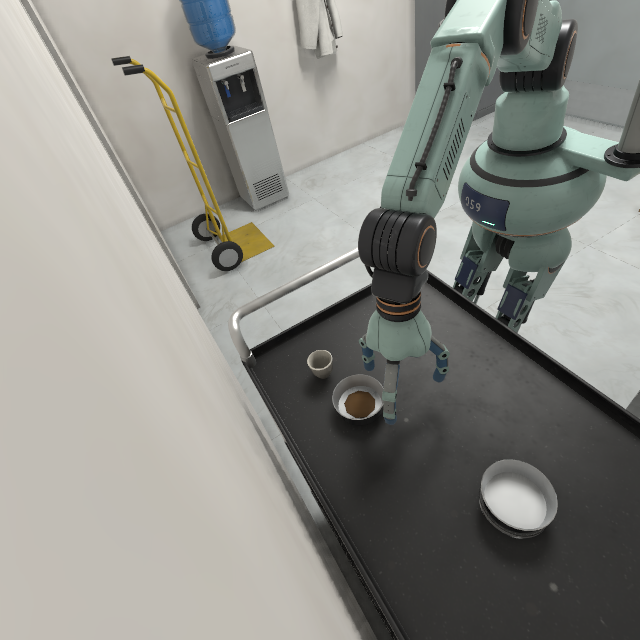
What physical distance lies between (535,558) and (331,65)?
10.951ft

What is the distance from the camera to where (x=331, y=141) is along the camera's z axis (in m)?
3.313

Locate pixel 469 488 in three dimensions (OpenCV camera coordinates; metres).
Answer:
(0.214, 0.241, 0.554)

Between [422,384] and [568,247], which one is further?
[568,247]

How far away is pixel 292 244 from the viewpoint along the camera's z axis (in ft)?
8.434

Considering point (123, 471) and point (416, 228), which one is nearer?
point (123, 471)

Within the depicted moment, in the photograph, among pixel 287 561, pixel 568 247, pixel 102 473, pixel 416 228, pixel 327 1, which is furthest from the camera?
pixel 327 1

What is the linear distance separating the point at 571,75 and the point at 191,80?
2.802 meters

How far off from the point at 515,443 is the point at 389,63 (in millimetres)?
3465

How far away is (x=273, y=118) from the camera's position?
296.5cm

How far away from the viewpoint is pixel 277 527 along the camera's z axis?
25.3 cm

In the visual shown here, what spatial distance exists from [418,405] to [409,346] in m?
0.183

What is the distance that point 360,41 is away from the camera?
2.962m

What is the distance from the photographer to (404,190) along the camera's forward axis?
1.451 feet

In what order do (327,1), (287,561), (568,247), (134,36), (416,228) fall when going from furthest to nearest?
(327,1), (134,36), (568,247), (416,228), (287,561)

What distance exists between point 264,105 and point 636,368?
249.4cm

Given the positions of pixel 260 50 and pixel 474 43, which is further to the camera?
pixel 260 50

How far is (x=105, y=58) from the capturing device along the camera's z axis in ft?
7.512

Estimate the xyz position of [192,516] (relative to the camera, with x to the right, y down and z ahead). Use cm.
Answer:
(-3.2, 4.9, 9.8)

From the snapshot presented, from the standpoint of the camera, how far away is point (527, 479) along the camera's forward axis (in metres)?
0.537

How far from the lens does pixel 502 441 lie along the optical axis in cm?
59.2

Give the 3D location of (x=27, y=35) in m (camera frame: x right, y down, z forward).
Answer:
(-0.323, -0.314, 0.428)

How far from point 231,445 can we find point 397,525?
0.391 meters
